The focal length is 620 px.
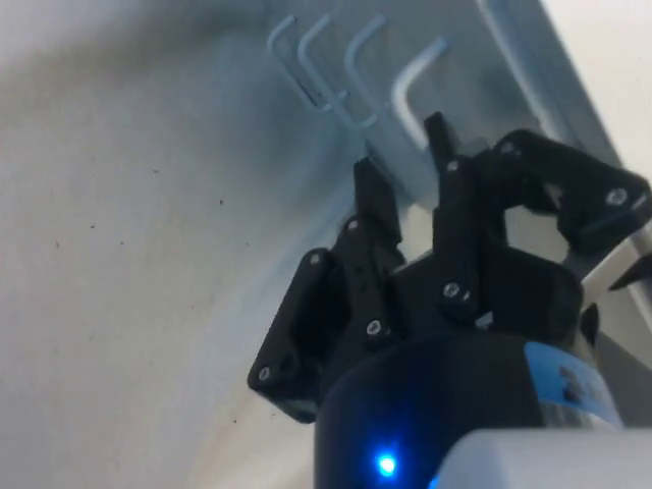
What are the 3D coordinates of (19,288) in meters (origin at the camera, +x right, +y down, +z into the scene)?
(-0.240, 0.026, 0.487)

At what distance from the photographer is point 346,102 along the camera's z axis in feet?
1.533

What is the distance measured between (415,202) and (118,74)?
0.269 m

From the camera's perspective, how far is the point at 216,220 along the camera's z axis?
51.8cm

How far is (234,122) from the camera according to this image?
494 millimetres

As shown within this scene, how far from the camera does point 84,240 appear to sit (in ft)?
1.607

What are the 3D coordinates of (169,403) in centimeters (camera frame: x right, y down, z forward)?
(-14.3, 13.4, 56.3)

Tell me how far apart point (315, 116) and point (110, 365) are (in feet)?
0.897

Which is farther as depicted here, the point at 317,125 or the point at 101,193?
the point at 317,125

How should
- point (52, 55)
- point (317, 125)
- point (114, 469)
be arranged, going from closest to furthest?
point (52, 55) < point (317, 125) < point (114, 469)

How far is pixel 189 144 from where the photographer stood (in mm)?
490

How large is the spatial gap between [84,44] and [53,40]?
2.0cm

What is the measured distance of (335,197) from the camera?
1.781 ft

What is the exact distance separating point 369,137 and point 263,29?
11.8 centimetres

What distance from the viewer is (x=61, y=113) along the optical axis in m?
0.454

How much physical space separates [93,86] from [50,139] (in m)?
0.050

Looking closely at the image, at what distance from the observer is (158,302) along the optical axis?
52.7cm

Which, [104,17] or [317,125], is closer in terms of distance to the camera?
[104,17]

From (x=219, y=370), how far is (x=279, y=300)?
0.280 feet

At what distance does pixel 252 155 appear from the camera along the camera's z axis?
0.508 metres

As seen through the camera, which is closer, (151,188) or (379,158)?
(151,188)

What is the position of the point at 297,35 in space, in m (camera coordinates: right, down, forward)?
(-0.021, -0.156, 0.440)

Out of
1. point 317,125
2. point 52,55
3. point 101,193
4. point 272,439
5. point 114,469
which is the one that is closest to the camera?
point 52,55
